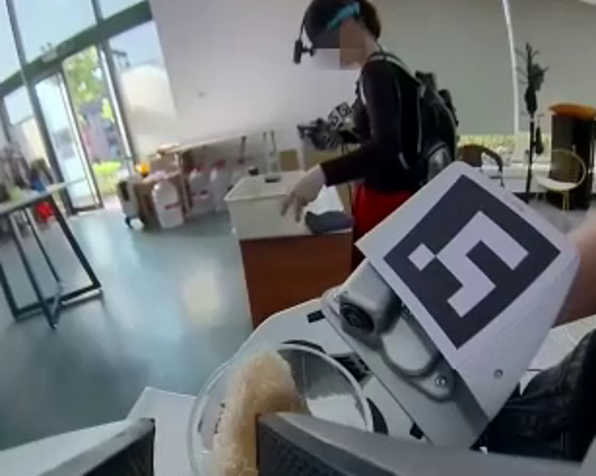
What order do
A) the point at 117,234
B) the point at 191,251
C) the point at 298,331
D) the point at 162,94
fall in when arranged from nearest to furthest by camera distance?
the point at 298,331 → the point at 191,251 → the point at 117,234 → the point at 162,94

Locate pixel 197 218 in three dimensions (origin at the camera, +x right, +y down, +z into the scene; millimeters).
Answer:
(-1037, -219, 2955)

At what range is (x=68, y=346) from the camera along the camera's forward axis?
3.591 feet

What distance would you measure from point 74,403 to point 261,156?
284.5 cm

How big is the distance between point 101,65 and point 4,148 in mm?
2272

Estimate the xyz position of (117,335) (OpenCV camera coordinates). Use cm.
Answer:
(-86.7, 47.9, 120.2)

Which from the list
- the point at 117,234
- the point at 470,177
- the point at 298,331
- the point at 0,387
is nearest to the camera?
the point at 470,177

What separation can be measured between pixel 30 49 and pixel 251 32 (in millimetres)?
3552

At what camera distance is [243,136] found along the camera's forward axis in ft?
10.220

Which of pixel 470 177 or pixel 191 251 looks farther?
pixel 191 251

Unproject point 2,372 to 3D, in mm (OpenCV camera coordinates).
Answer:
(-1389, 649, 857)

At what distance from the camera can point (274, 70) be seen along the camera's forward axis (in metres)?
3.140

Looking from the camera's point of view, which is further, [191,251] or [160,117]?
[160,117]

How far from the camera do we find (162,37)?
9.554 feet

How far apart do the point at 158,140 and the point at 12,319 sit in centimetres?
305.7

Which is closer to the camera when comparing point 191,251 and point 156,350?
point 156,350

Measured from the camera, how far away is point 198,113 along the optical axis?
3278 mm

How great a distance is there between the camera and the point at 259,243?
3.479 ft

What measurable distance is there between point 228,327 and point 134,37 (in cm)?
400.6

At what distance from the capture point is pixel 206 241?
2.320 meters

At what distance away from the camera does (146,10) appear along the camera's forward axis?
9.809 feet

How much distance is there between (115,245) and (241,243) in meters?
2.006

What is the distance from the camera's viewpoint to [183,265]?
1.931 metres
